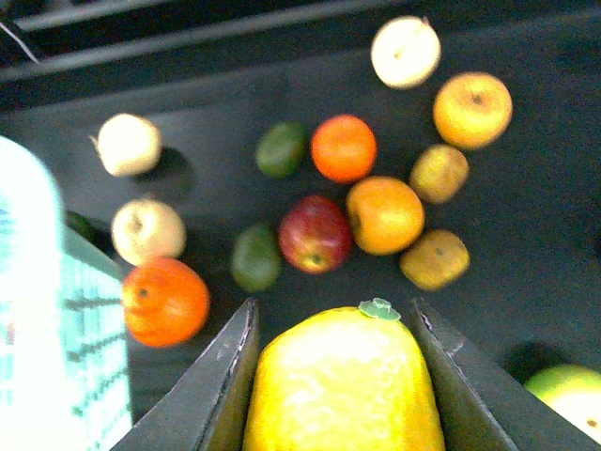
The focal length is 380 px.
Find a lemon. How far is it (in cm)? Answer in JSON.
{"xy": [343, 384], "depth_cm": 7.3}
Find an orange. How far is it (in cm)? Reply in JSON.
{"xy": [165, 298], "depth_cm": 40.2}
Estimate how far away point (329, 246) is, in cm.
42.4
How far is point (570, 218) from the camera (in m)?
0.45
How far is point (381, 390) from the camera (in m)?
0.07
